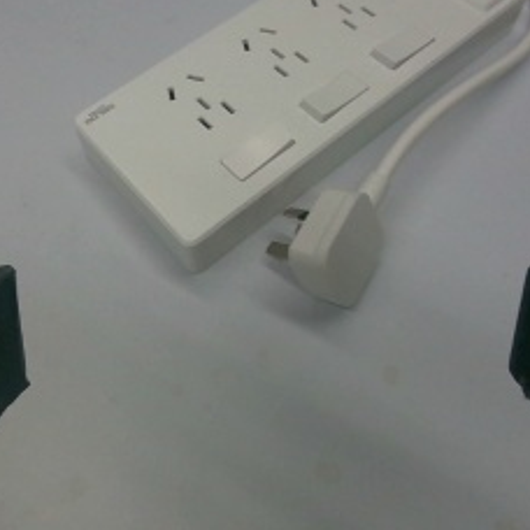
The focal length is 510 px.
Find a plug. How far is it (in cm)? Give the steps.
Pixel: (328, 256)
Opposite edges: (304, 290), (356, 193)
Size in pixels = √((356 − 304)² + (290 − 193)²) = 110 px
Actual size ≈ 3.9 cm
Depth = focal length × actual size ÷ size in pixels = 510 × 3.9 ÷ 110 = 18.1 cm
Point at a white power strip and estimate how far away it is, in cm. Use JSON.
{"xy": [212, 140], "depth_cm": 20.7}
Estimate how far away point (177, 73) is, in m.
0.226
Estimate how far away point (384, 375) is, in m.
0.185
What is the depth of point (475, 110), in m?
0.239
